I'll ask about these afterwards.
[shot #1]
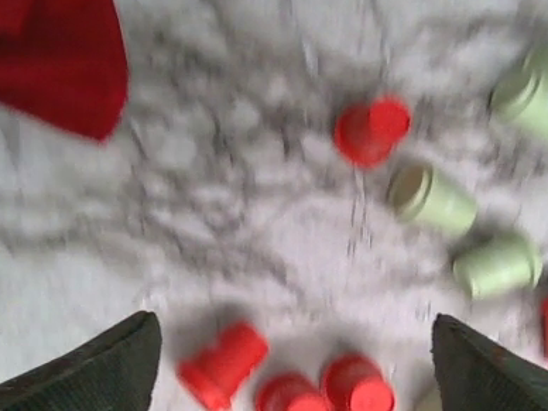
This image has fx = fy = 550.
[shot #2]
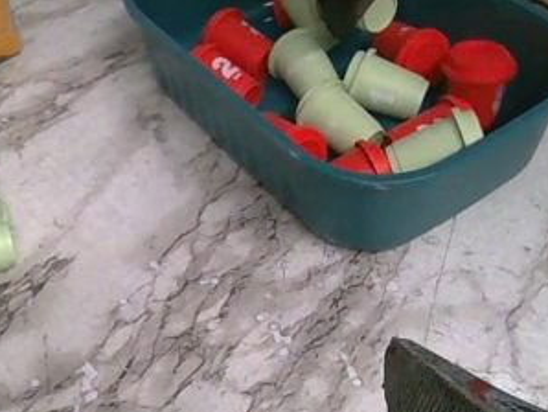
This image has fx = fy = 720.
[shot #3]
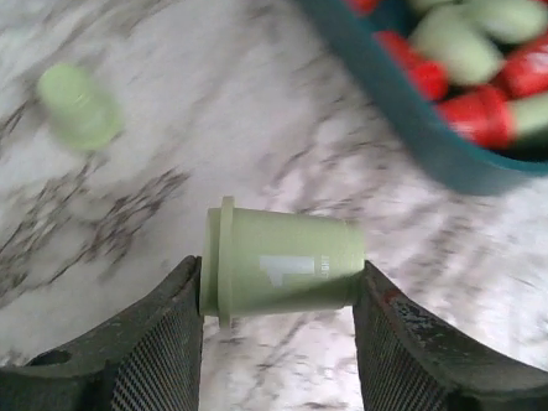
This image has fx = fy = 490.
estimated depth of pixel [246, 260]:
5.0 in
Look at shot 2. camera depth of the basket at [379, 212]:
13.4 in
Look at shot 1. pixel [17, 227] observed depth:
11.4 in
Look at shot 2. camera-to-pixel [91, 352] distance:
13.2 in
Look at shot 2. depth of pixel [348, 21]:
16.0 in
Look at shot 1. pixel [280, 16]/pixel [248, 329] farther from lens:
pixel [280, 16]
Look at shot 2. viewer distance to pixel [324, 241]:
14.9 in
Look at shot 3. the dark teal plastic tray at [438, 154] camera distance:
9.0 in
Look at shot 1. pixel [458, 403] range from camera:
4.6 in
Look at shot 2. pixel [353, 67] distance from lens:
16.6 in
